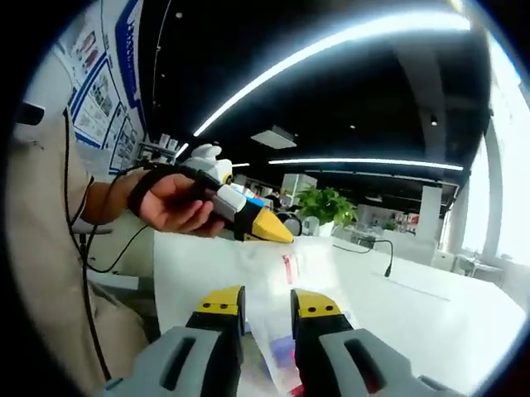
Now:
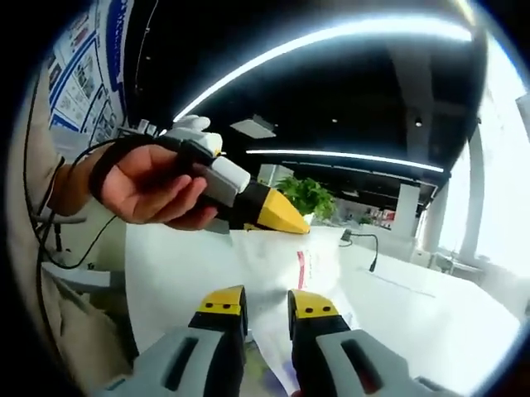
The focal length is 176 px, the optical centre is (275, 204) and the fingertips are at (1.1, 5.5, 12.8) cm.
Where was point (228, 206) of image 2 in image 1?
[231, 221]
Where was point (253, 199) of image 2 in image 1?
[246, 217]
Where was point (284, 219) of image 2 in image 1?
[270, 232]
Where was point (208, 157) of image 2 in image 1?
[216, 184]
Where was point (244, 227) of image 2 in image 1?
[244, 236]
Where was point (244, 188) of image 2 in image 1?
[241, 208]
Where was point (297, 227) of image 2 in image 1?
[282, 238]
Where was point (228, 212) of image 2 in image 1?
[233, 224]
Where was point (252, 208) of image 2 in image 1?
[246, 223]
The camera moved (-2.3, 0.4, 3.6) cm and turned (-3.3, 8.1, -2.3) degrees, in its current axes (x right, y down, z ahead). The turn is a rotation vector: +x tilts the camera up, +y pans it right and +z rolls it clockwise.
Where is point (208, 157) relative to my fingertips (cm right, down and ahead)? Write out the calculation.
Match in image 1: (216, 184)
Lens distortion: too large to triangulate
Depth: about 13.3 cm
Right of the camera: about -5.5 cm
Down from the camera: about -3.8 cm
From the fingertips = (right, down, depth) - fingertips = (-5.5, -3.8, 13.3) - (1.1, 5.5, 12.8) = (-6.6, -9.3, 0.5) cm
Is that point where the fingertips would close? no
